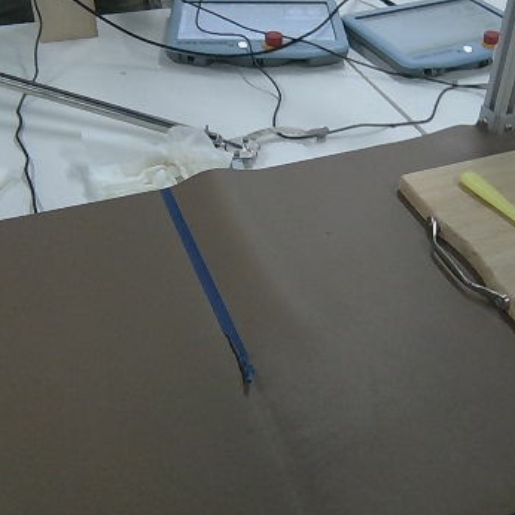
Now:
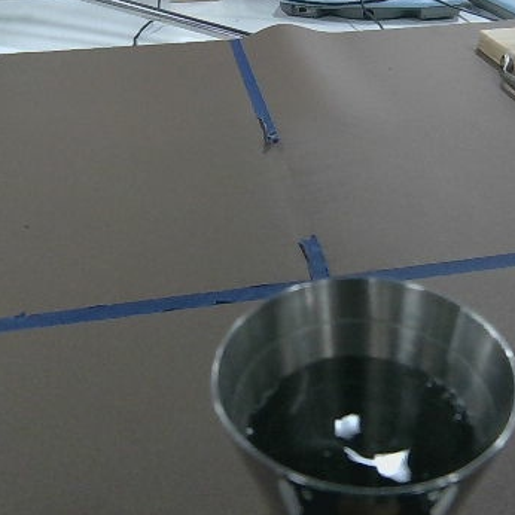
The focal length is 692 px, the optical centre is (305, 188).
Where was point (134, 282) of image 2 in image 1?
out of view
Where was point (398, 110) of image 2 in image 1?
[351, 307]
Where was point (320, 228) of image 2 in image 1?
[327, 512]
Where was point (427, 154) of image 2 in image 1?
[392, 377]
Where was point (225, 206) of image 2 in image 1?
[233, 490]
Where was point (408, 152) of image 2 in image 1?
[375, 376]
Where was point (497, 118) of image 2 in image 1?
[439, 310]
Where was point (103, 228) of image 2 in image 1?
out of view
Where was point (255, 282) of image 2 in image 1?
out of view
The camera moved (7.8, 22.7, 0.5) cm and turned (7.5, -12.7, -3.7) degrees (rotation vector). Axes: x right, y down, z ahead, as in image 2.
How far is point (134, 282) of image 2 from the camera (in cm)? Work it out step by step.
Match in image 1: out of view, so can't triangulate
Depth ≈ 32.8 cm
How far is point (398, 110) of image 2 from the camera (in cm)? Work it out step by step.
Match in image 1: (351, 307)
Lens distortion: small
Without the rotation = (351, 307) rotated by (-7.5, 12.7, 3.7) degrees = (503, 418)
Parallax in y = 418 - 110 = 308 px
Pixels from centre = 418 - 188 = 230 px
Depth = (focal length × move down - pixels from centre × move ahead) / parallax = (692 × 22.7 - 230 × 0.5) / 308 = (15708.4 - 115) / 308 = 15593.4 / 308 = 50.6 cm
